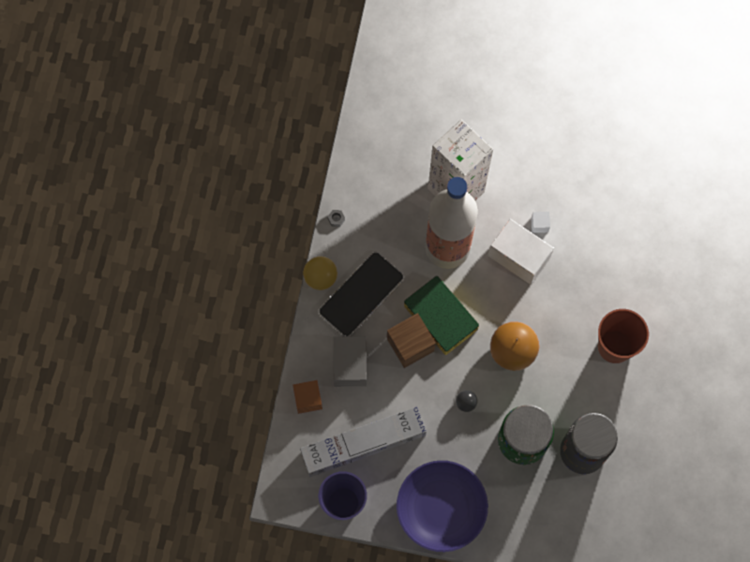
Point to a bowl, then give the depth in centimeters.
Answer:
[442, 506], 250.7 centimeters

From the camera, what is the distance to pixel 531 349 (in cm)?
251.7

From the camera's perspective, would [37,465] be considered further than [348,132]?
Yes

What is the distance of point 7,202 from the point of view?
3326 mm

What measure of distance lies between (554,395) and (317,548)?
77.3 centimetres

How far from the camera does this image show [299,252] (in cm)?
329.6

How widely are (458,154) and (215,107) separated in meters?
1.056

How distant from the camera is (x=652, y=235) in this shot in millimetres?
2643

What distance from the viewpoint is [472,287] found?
8.582 feet

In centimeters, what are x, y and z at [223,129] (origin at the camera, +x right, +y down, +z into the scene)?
(-32.7, -32.7, 337.5)

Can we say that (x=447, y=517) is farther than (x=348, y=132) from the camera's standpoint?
No

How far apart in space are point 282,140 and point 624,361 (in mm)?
1102

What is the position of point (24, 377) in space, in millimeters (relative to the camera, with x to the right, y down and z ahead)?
(-722, 200, 3217)

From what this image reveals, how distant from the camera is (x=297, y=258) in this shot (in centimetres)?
329.2

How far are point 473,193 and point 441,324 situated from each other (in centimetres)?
22.8

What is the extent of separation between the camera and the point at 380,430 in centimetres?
250.8

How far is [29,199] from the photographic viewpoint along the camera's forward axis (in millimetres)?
3328

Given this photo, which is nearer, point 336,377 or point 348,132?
point 336,377

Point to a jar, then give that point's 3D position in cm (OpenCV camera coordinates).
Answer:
(525, 435), at (23.6, 24.2, 244.8)
